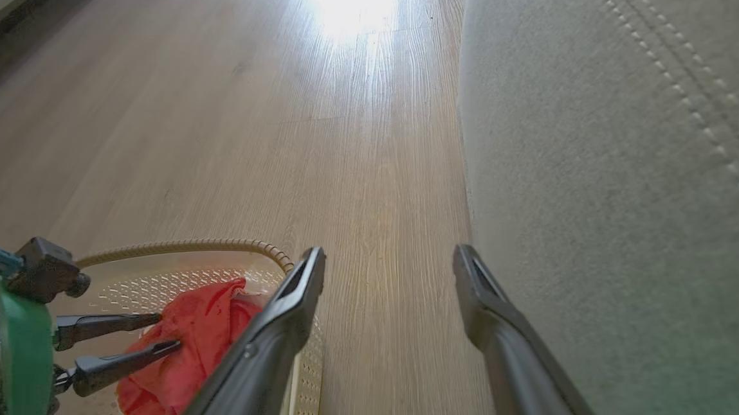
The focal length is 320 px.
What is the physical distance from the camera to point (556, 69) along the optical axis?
0.555ft

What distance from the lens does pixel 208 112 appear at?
70.5cm

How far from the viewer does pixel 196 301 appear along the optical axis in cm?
33.2

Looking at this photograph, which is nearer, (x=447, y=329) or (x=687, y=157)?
(x=687, y=157)

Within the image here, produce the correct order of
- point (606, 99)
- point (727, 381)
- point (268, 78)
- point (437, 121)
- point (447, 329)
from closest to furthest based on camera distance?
1. point (727, 381)
2. point (606, 99)
3. point (447, 329)
4. point (437, 121)
5. point (268, 78)

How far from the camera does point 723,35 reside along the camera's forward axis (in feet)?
0.32

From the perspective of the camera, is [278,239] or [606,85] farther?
[278,239]

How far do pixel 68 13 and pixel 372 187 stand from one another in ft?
5.12

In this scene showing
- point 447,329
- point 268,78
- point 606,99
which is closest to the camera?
point 606,99

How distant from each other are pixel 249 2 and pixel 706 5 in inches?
45.79

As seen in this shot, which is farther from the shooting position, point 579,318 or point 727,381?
point 579,318

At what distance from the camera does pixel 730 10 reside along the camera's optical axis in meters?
0.10

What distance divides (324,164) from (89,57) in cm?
95.7

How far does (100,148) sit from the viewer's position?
703 mm

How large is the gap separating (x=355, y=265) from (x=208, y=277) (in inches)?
7.21

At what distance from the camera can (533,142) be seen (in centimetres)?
18.6

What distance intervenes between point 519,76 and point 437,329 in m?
0.30

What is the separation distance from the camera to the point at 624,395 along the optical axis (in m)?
0.11

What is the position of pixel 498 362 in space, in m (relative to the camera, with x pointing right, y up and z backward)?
(0.029, -0.035, -0.070)

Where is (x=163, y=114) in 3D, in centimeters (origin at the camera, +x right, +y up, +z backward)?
(-45.9, 20.8, -72.8)

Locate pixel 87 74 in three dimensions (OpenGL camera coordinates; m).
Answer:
(-0.794, 0.375, -0.909)

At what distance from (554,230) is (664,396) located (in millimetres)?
82

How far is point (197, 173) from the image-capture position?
0.60 m
